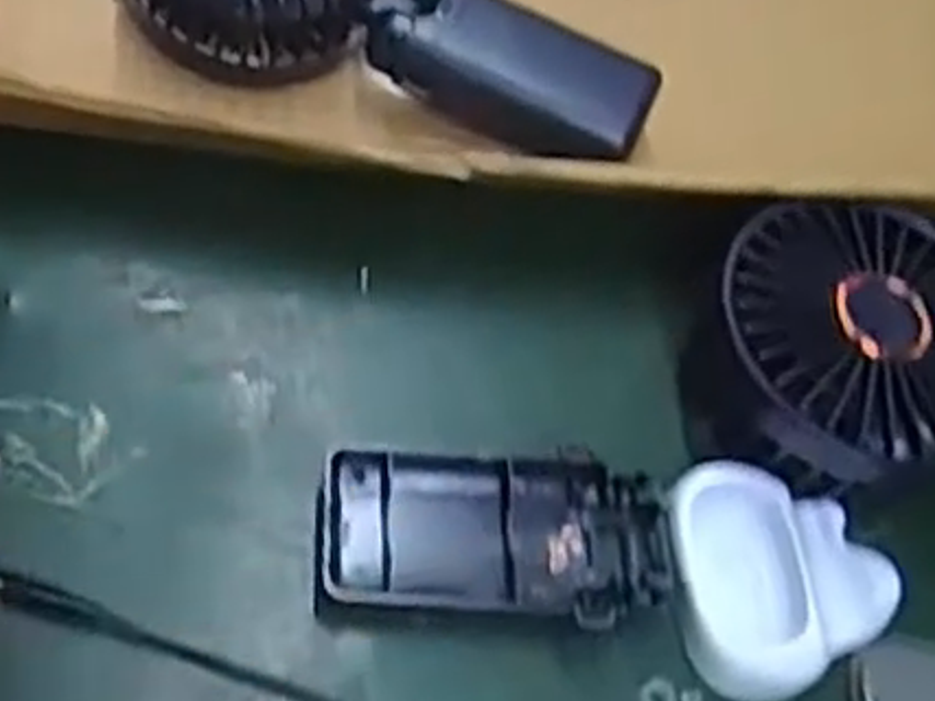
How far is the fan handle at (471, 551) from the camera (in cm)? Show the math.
Edges: (314, 535), (667, 546)
Physical size ≈ 9.8 cm
Apparent size = √((667 - 314)² + (546 - 535)²) = 353 px
Focal length ≈ 1340 px
Depth = focal length × physical size / apparent size = 1340 × 9.8 / 353 = 37.2 cm
